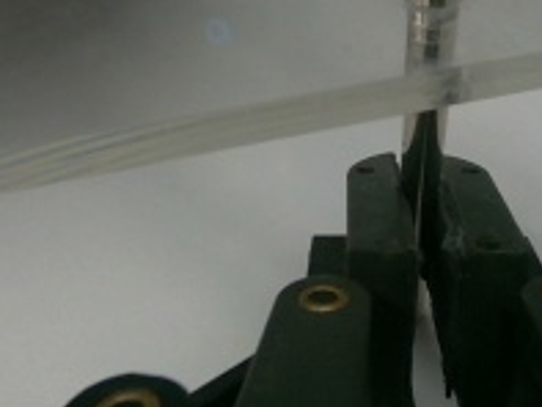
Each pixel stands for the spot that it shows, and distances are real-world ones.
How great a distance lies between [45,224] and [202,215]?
0.035 meters

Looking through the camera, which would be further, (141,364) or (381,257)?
(141,364)

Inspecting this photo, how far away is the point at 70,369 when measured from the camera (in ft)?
0.401

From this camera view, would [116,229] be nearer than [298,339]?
No

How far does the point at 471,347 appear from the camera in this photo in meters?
0.074

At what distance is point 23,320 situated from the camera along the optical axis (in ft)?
0.424

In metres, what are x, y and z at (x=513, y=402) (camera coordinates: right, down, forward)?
(0.030, 0.025, 0.072)

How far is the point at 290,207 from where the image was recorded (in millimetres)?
133

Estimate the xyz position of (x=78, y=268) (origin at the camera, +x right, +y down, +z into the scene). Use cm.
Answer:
(-3.9, 1.3, 13.4)

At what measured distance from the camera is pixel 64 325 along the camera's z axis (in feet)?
0.417

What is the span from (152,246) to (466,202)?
0.243ft

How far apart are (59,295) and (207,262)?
3.0 cm

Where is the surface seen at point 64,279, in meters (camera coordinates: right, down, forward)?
(-0.042, 0.015, 0.133)

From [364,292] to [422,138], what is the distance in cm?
2.5

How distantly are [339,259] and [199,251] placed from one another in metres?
0.052

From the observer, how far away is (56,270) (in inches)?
5.28

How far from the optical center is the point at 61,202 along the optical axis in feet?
0.456

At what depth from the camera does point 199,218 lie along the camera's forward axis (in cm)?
13.5

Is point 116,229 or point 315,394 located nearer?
point 315,394

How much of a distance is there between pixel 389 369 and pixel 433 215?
2.3cm

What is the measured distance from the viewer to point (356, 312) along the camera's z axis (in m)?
0.068
